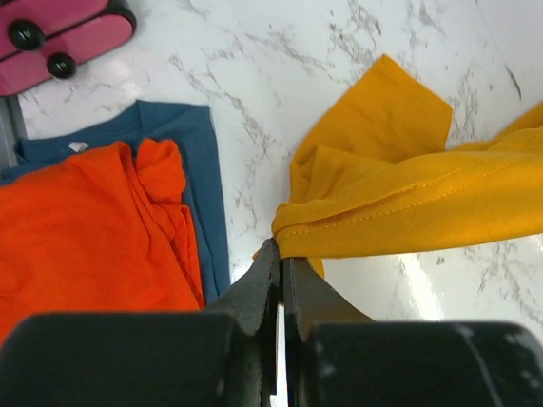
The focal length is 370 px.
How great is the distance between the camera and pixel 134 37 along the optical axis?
46.6cm

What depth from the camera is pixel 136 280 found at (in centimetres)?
37.7

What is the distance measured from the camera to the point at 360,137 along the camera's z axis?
439 millimetres

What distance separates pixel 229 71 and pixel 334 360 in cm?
46.3

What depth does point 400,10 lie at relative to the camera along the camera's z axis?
46.0 cm

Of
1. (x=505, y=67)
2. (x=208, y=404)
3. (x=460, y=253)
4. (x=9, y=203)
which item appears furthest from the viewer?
(x=505, y=67)

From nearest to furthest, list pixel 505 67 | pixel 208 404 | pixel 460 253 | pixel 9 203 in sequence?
1. pixel 208 404
2. pixel 9 203
3. pixel 460 253
4. pixel 505 67

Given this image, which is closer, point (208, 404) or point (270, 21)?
point (208, 404)

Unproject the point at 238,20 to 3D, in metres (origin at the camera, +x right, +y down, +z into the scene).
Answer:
(-0.042, -0.230, 0.465)

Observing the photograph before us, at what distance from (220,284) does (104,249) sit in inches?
4.88

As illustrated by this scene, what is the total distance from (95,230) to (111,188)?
4.5 centimetres

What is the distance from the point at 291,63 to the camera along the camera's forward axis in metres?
0.455

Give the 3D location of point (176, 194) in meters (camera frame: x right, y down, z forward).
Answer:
(-0.099, -0.010, 0.393)

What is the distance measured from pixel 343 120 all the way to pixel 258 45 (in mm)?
143

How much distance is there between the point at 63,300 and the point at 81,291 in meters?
0.018

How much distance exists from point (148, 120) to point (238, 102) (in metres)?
0.106

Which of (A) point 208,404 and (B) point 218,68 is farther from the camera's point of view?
(B) point 218,68

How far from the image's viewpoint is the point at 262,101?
0.450 m

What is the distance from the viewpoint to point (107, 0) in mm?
390

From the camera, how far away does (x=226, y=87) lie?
454 millimetres

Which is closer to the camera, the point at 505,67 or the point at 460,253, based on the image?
the point at 460,253

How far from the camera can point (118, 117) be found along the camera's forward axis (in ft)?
1.460

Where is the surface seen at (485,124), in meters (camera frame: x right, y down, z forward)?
(0.259, -0.096, 0.437)
